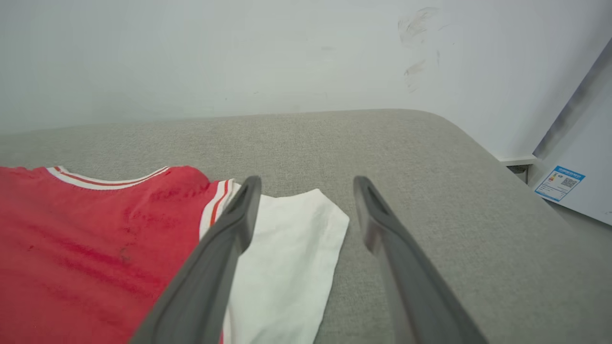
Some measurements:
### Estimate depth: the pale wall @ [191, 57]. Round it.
47 centimeters

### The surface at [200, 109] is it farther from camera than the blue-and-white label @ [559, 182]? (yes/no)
no

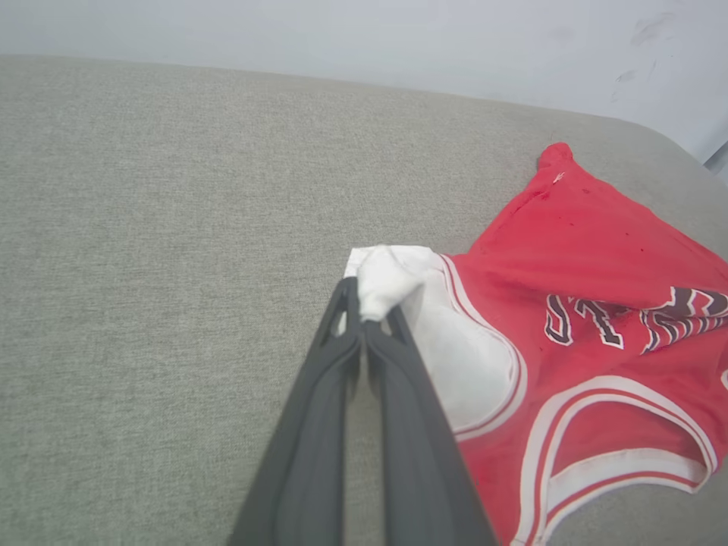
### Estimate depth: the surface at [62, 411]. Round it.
17 centimeters

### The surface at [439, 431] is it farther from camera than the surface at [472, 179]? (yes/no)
no

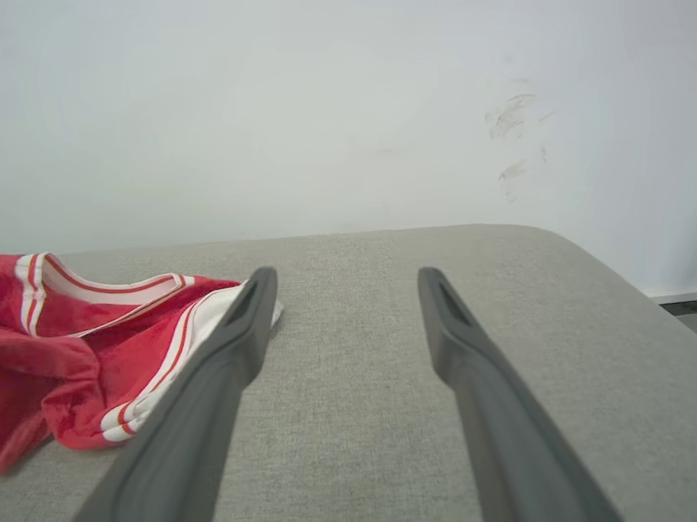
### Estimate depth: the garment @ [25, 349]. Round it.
20 centimeters

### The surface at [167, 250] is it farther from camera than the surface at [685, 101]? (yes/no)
no

